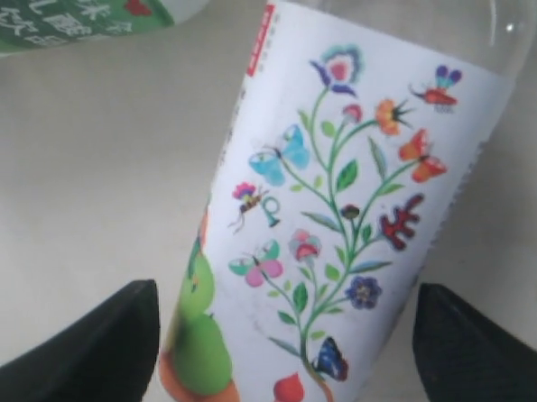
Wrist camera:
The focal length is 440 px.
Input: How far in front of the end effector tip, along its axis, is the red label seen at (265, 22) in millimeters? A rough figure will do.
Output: 11mm.
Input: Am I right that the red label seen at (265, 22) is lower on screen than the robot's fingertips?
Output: No.
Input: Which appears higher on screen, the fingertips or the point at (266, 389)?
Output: The fingertips.
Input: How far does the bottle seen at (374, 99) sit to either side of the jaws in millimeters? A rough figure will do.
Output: Right 17mm.
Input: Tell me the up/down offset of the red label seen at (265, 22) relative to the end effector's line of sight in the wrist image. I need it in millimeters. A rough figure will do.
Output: Up 73mm.
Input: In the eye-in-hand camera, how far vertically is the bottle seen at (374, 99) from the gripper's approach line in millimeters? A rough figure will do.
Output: Up 58mm.
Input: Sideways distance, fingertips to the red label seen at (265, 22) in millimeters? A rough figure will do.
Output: Left 7mm.
